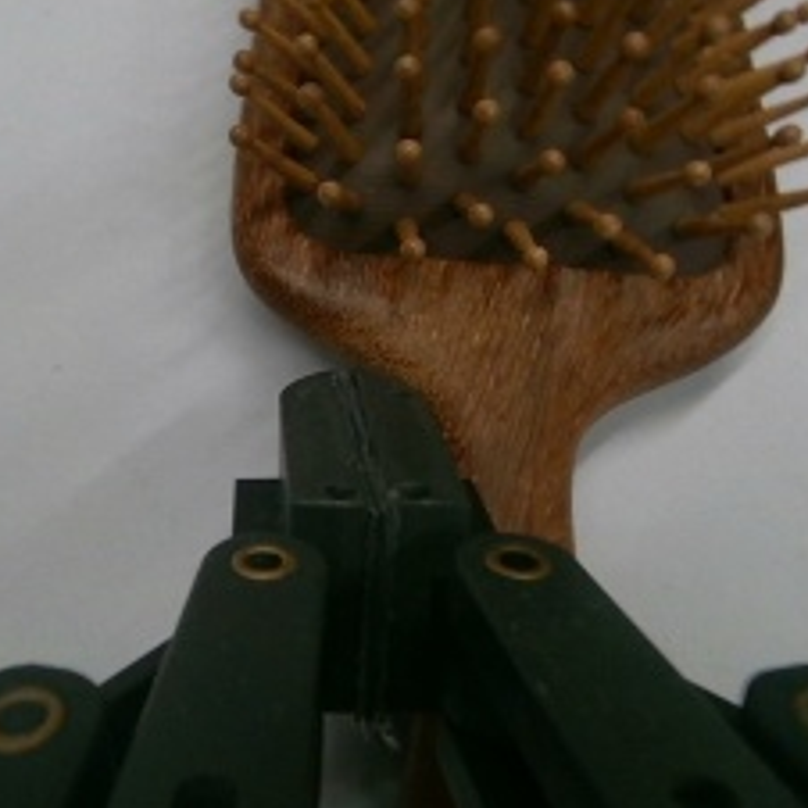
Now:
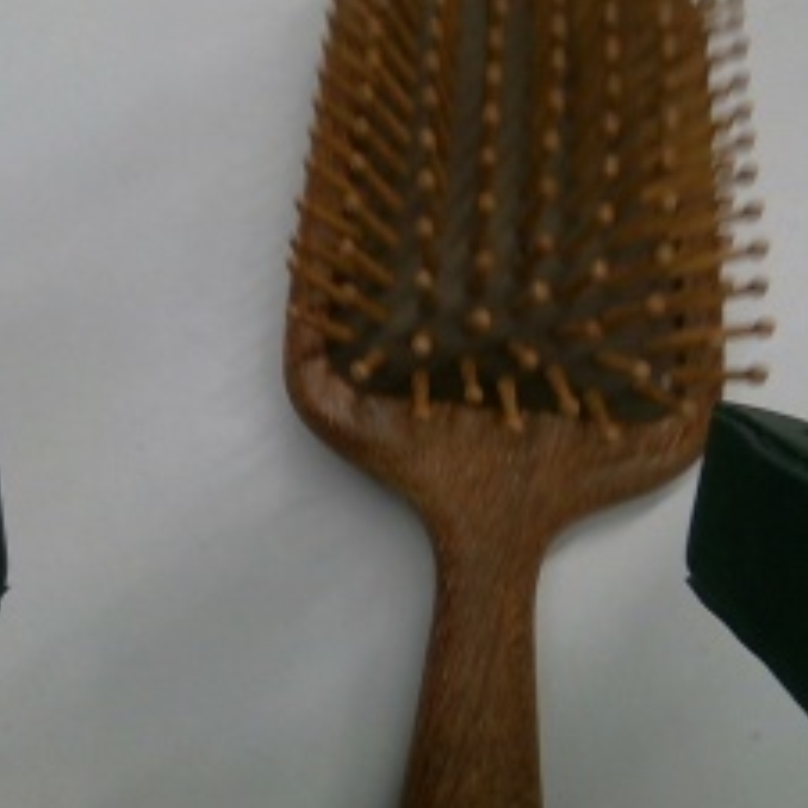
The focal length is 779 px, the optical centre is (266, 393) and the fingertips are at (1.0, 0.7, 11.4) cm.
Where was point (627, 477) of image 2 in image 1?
[677, 341]
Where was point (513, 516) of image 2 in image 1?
[536, 391]
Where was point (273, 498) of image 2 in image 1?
[220, 413]
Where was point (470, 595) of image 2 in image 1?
[487, 491]
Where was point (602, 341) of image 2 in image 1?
[636, 167]
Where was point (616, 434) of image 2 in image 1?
[660, 289]
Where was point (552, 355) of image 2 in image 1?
[573, 188]
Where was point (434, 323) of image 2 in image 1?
[418, 146]
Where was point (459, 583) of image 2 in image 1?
[473, 477]
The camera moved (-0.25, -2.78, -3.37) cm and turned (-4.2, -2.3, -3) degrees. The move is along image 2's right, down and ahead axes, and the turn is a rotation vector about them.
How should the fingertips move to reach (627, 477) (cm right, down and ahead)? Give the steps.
Same point in image 1: (677, 341)
Lens distortion: small
Without the rotation = (677, 341) rotated by (4.2, 2.3, 3) degrees = (725, 305)
Shift in y = 305 - 477 = -172 px
Pixels from centre = 305 - 393 = -88 px
Depth = (focal length · move down - pixels from centre · move ahead) / shift = (779 · (-2.78) - (-88) · (-3.37)) / (-172) = (-2165.62 - 296.56) / (-172) = -2462.18 / (-172) = 14.3 cm
Right of the camera = (x - centre x) · depth / focal length = (627 - 266) · 14.3 / 779 = 6.6 cm
Down from the camera = (y - centre y) · depth / focal length = (477 - 393) · 14.3 / 779 = 1.5 cm
Offset = (right, down, depth) - fingertips = (6.6, 1.5, 14.3) - (1.0, 0.7, 11.4) = (5.6, 0.8, 2.9) cm
Between the fingers? no
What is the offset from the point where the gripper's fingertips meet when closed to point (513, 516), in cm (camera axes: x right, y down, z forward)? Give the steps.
Same point in image 1: (536, 391)
Lens distortion: small
Without the rotation = (536, 391) rotated by (4.2, 2.3, 3) degrees = (573, 349)
Shift in y = 349 - 516 = -167 px
Pixels from centre = 349 - 393 = -44 px
Depth = (focal length · move down - pixels from centre · move ahead) / shift = (779 · (-2.78) - (-44) · (-3.37)) / (-167) = (-2165.62 - 148.28) / (-167) = -2313.9 / (-167) = 13.9 cm
Right of the camera = (x - centre x) · depth / focal length = (513 - 266) · 13.9 / 779 = 4.4 cm
Down from the camera = (y - centre y) · depth / focal length = (516 - 393) · 13.9 / 779 = 2.2 cm
Offset = (right, down, depth) - fingertips = (4.4, 2.2, 13.9) - (1.0, 0.7, 11.4) = (3.4, 1.5, 2.5) cm
Between the fingers? no
